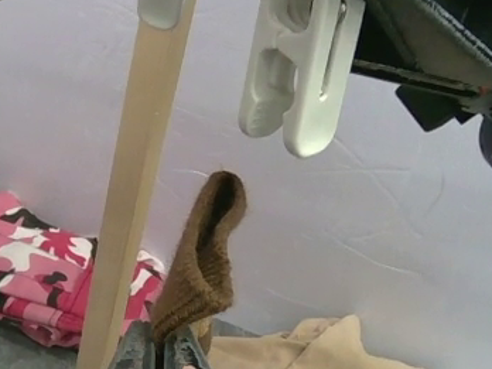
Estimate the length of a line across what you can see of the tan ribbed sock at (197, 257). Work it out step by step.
True span ≈ 1.3 cm
Endpoints: (177, 250), (229, 270)
Span in the image = √((229 - 177)² + (270 - 250)²) = 56 px
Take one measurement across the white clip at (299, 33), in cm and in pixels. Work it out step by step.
True span ≈ 2.2 cm
Endpoints: (256, 24), (356, 46)
Span in the image = √((356 - 256)² + (46 - 24)²) = 102 px
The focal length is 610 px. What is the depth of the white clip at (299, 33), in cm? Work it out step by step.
Depth = focal length × true span / span in the image = 610 × 2.2 / 102 = 13.2 cm
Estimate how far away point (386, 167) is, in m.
0.67
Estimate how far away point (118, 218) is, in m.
0.35
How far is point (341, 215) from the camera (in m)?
0.72
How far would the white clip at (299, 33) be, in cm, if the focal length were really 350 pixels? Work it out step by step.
Depth = focal length × true span / span in the image = 350 × 2.2 / 102 = 7.5 cm
